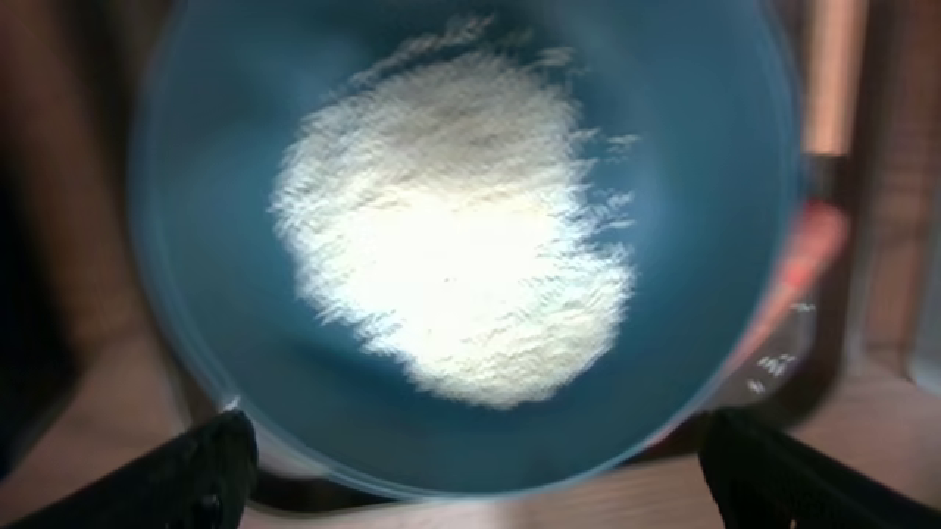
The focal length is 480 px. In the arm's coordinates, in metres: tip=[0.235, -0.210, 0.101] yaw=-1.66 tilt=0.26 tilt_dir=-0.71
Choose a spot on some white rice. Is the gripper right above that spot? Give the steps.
White rice: pixel (438, 222)
Going straight down, the gripper lands at: (433, 289)
Error right in the image: about 0.003 m
Error up in the image: about 0.027 m
Image right, in the arm's axes = (cos(yaw), sin(yaw)) = (cos(-1.66), sin(-1.66)) = (-0.089, -0.996)
Image up, in the arm's axes = (-sin(yaw), cos(yaw)) = (0.996, -0.089)
Move = error right * image right + error up * image up = 0.003 * (-0.089, -0.996) + 0.027 * (0.996, -0.089) = (0.027, -0.005) m
Target = tip + move = (0.235, -0.210) + (0.027, -0.005) = (0.262, -0.215) m
Distance to move = sqrt(0.027^2 + (-0.005)^2) = 0.027 m
Lined up (within 0.02 m)? 0.027 >= 0.02, so no
